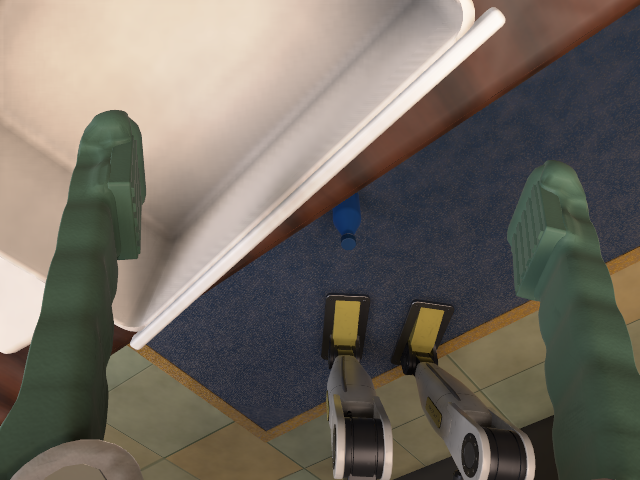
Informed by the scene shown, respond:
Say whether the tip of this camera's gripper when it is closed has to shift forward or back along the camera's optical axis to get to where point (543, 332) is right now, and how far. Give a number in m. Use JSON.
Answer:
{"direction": "back", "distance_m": 0.041}

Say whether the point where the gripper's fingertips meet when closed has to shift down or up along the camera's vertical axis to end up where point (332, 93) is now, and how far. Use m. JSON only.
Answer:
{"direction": "up", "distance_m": 0.045}

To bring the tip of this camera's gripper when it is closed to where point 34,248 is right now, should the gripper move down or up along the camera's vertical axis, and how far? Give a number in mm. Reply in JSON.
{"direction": "down", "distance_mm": 25}

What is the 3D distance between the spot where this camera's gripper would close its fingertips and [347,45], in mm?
96

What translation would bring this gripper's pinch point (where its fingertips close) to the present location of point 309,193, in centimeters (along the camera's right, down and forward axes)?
(-0.9, 0.3, 2.0)

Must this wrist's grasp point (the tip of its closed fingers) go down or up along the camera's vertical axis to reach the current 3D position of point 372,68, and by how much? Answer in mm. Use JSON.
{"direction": "up", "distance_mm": 49}

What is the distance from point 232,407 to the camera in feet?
4.869

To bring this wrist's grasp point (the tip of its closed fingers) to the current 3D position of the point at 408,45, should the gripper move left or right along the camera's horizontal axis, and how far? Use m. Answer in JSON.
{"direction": "right", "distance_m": 0.028}

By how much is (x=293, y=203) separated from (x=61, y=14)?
0.469 ft

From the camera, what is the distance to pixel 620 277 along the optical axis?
1.218 meters

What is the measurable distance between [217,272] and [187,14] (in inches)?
4.64

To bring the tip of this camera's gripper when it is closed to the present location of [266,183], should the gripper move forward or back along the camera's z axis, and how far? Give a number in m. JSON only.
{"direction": "forward", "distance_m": 0.050}

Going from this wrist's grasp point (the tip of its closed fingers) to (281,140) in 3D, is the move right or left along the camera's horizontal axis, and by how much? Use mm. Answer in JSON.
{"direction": "left", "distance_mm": 24}

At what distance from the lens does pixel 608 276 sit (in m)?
0.127

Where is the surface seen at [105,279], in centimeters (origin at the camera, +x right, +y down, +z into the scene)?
(-4.5, 0.8, 10.9)

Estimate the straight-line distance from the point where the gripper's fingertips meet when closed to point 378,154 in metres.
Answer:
0.107

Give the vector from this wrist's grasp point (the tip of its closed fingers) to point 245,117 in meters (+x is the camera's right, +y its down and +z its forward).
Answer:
(-0.043, -0.041, 0.086)

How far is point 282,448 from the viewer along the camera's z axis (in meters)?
1.624

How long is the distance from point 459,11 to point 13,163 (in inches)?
8.42

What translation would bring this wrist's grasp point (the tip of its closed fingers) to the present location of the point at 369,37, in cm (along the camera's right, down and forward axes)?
(1.8, -7.2, 6.2)
